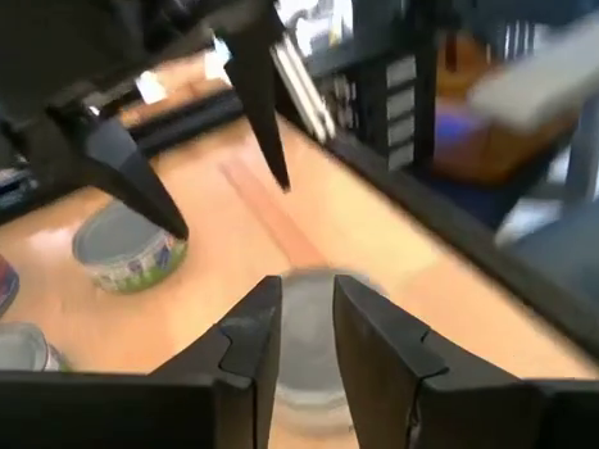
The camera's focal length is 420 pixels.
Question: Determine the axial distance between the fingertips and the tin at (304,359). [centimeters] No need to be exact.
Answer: 9

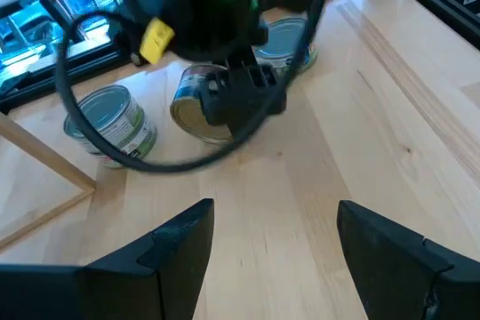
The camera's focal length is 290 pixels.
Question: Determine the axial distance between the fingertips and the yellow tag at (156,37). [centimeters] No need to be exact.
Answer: 12

